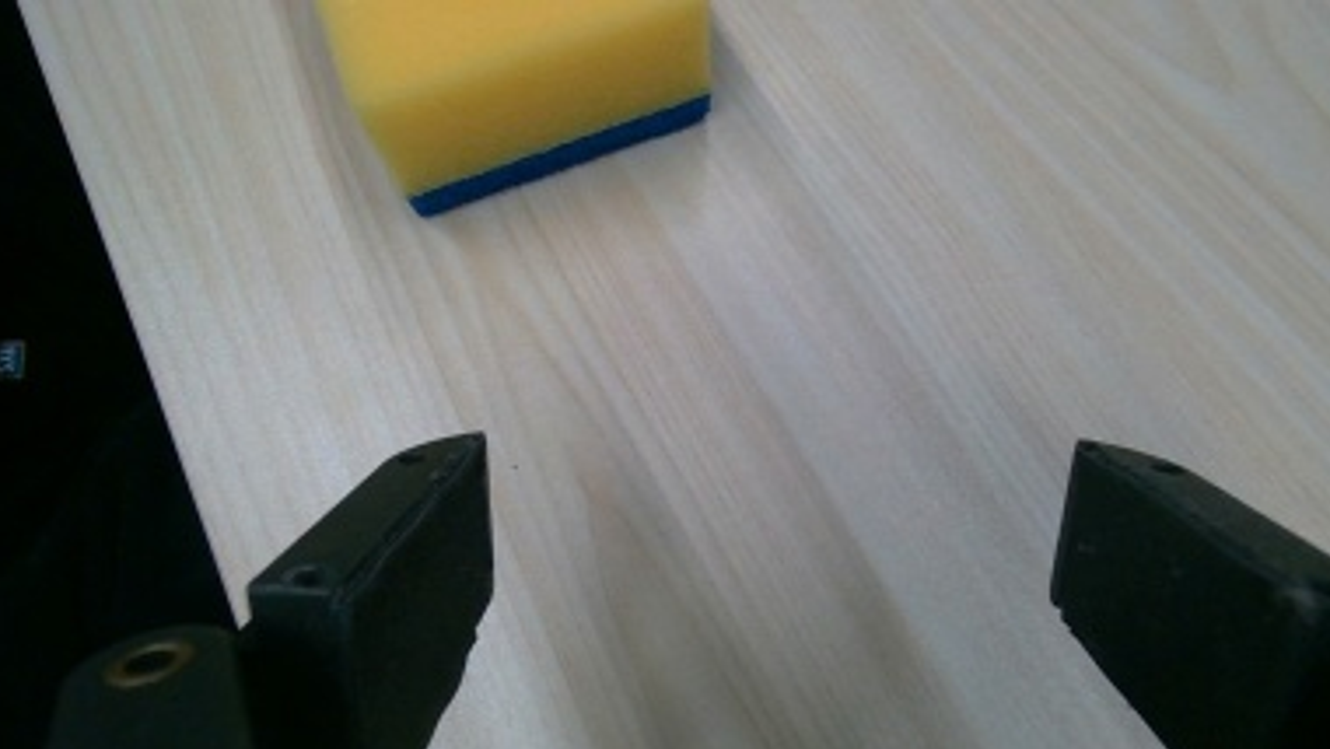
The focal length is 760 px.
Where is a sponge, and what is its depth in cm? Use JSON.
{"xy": [502, 89], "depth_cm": 14.1}
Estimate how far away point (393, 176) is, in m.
0.151
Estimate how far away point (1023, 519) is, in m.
0.143
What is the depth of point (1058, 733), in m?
0.131
